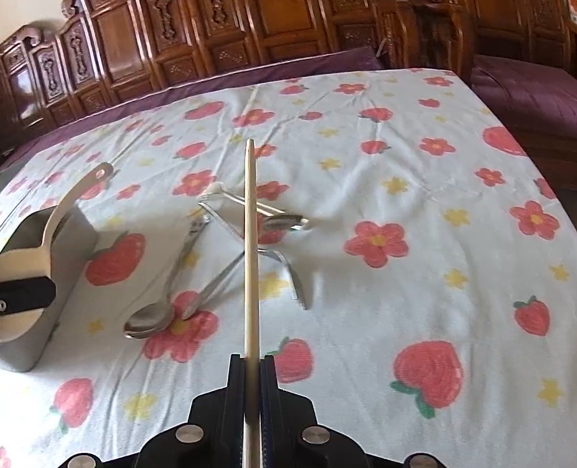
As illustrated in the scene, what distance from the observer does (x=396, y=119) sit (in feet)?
1.499

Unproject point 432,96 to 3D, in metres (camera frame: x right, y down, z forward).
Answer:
(0.240, -0.232, 0.506)

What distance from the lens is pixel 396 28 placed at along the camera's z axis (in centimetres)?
75.0

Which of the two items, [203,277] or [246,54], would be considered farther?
[246,54]

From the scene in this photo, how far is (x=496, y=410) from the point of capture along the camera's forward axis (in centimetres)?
17.1

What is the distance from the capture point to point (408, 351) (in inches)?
8.52

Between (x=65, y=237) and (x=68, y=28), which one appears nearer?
(x=65, y=237)

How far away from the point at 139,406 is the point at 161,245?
0.177m

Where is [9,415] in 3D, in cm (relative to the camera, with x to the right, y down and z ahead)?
(-26.7, 16.7, 21.6)

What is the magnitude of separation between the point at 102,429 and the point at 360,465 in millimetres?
231

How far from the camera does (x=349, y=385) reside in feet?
0.677

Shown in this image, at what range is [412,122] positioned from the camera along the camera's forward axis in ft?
1.462

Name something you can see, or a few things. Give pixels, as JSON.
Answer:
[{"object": "chopstick", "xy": [251, 263]}]

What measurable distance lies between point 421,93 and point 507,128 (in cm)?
33.5

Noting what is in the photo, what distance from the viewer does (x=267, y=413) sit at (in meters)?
0.084

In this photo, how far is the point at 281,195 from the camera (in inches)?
14.53

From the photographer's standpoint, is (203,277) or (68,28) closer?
(203,277)

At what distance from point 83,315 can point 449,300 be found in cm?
33.4
